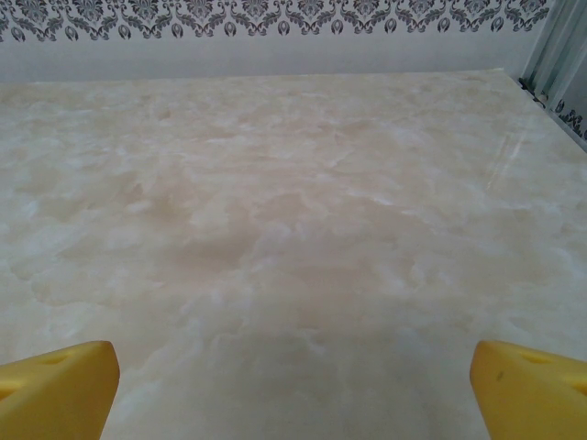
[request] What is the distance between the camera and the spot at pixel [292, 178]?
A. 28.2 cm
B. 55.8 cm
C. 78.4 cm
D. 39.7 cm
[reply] A. 28.2 cm
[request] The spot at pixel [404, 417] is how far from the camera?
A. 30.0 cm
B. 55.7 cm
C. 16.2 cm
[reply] C. 16.2 cm
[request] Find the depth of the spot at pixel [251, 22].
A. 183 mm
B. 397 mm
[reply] B. 397 mm
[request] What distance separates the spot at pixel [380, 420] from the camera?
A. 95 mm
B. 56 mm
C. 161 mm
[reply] C. 161 mm
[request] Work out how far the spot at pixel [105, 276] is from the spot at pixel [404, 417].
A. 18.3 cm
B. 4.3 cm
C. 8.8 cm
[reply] A. 18.3 cm
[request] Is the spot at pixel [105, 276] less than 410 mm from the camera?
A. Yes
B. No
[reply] A. Yes
